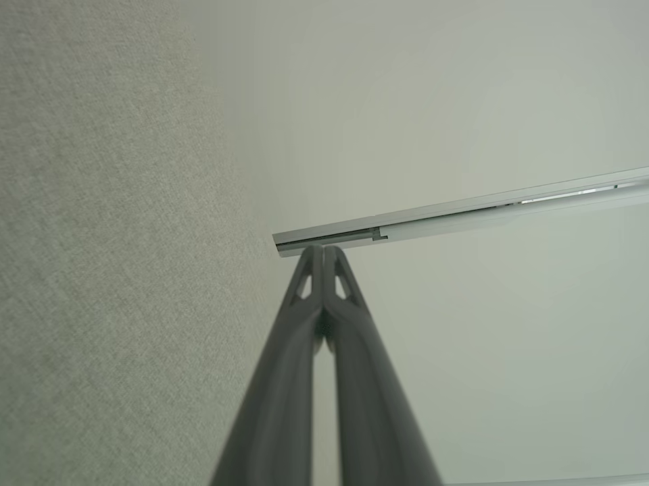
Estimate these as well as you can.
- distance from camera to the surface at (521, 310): 785mm
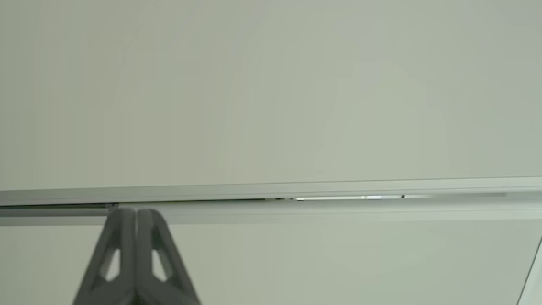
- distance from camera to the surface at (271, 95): 701mm
